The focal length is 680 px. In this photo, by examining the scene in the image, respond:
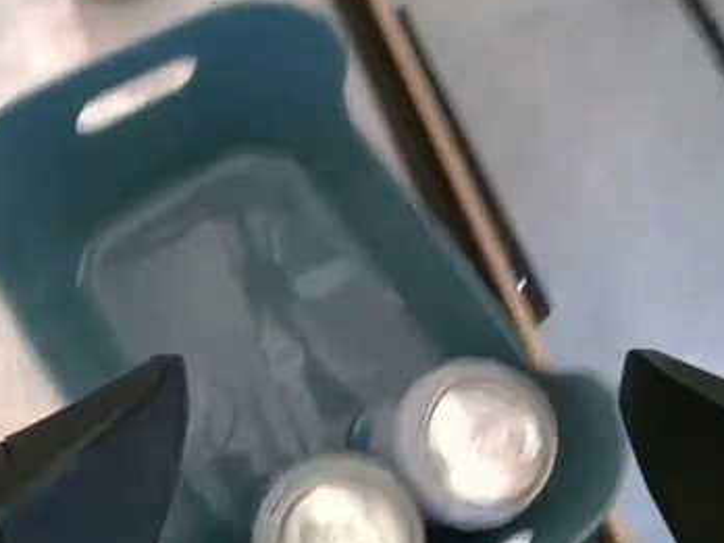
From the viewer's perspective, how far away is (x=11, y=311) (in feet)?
0.839

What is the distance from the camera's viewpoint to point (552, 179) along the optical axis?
1.504m

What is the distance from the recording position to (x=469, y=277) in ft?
1.147

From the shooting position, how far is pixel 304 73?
13.75 inches

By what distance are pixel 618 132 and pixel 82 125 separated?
1480mm

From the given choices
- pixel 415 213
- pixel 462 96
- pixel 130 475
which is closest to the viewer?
pixel 130 475

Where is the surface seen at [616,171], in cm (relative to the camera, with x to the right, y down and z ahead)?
(57.7, -22.6, 154.5)

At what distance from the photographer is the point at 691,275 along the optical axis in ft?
4.910

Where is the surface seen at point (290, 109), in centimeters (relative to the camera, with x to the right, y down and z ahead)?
(-4.0, -9.0, 37.8)

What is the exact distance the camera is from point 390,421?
0.957ft

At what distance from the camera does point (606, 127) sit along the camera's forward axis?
157.8cm

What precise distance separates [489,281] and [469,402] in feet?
0.519

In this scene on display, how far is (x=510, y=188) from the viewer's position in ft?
4.849

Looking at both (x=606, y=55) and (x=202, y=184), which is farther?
(x=606, y=55)

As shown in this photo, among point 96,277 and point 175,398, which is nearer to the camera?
point 175,398

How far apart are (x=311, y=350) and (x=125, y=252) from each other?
0.395ft

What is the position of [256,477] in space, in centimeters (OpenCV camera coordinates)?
(-5.7, 11.2, 36.6)

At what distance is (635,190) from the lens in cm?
153.8

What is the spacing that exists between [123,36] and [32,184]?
0.171 m

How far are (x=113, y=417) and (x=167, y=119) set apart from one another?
29.4 centimetres

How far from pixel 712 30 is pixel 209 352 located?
1.804m

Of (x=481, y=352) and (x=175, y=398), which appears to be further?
(x=481, y=352)

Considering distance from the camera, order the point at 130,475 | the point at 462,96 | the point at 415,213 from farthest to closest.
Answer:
the point at 462,96, the point at 415,213, the point at 130,475
